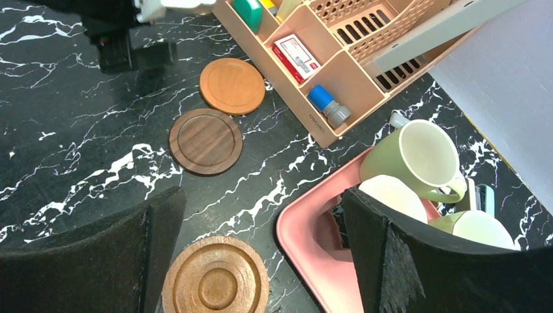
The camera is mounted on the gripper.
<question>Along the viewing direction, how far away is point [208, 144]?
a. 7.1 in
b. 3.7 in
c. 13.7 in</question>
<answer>c</answer>
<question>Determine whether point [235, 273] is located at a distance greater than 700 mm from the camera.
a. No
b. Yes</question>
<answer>a</answer>
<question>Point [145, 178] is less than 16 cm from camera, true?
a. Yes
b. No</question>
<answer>b</answer>
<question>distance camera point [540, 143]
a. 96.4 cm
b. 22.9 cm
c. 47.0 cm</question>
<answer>c</answer>
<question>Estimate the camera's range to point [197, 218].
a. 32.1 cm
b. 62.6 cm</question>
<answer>a</answer>
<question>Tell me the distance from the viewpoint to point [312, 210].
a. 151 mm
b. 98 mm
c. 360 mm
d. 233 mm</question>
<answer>c</answer>
